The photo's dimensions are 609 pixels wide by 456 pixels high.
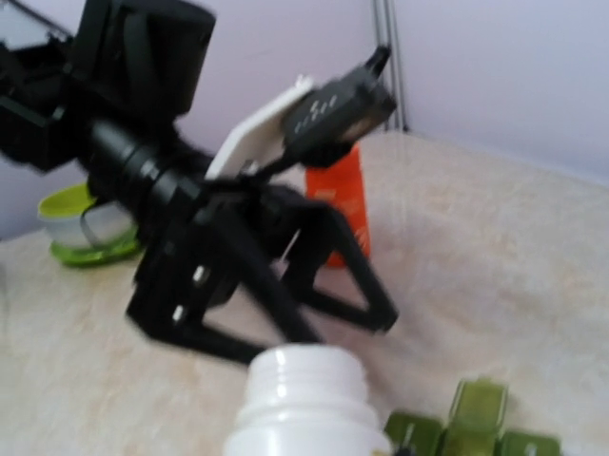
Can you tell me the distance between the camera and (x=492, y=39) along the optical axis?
2.187ft

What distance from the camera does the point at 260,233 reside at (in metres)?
0.252

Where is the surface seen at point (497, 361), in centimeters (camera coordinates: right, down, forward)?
(13.0, 8.8, 30.2)

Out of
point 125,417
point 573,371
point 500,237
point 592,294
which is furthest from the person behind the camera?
point 500,237

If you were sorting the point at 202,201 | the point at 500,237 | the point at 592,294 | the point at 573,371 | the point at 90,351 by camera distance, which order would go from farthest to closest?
the point at 500,237 → the point at 90,351 → the point at 592,294 → the point at 573,371 → the point at 202,201

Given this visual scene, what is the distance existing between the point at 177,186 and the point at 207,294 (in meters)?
0.049

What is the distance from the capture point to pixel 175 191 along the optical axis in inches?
8.18

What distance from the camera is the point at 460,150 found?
725mm

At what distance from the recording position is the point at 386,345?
1.103ft

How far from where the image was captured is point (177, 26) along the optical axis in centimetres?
22.4

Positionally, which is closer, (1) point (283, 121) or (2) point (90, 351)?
(1) point (283, 121)

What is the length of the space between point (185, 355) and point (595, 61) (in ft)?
1.880

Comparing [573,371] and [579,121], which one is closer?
[573,371]

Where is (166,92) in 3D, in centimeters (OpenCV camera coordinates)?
(-7.0, -7.1, 24.3)

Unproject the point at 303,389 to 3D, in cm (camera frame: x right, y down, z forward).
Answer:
(0.1, 3.0, 8.6)

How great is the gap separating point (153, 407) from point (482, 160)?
56.1 centimetres

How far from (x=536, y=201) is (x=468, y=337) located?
0.862 feet

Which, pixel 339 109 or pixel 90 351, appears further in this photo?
pixel 90 351

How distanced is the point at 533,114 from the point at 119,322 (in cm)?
60.1

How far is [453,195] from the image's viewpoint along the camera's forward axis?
1.861 feet

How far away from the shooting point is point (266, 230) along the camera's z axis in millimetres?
248

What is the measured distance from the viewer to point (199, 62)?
0.807 ft

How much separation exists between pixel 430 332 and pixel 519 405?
8.9cm
